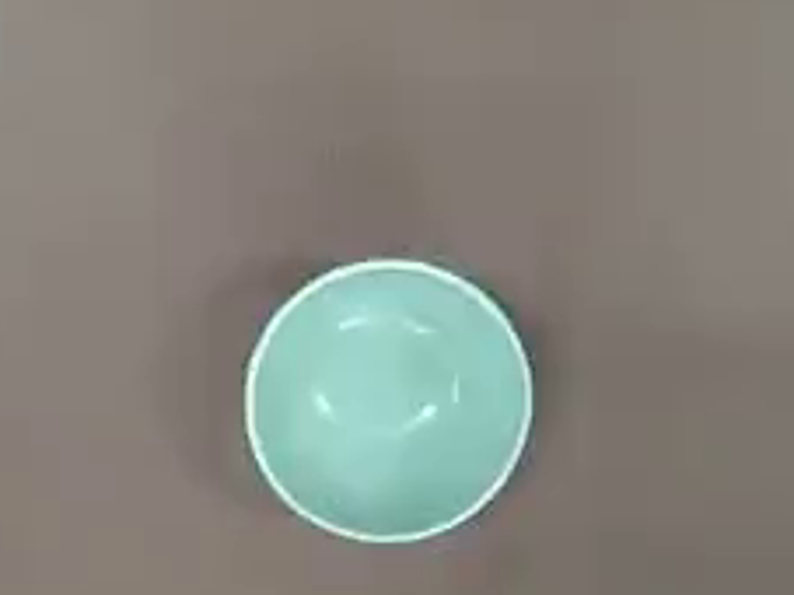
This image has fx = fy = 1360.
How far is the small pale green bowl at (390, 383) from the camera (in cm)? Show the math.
Actual span: about 12.1 cm
Edge pixels: (246, 400), (529, 400)
Apparent span = 529 - 246 = 283 px
Distance = focal length * actual span / apparent span = 1360 * 12.1 / 283 = 58.1 cm
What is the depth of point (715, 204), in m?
0.609
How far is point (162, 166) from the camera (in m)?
0.607
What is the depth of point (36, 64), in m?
0.598
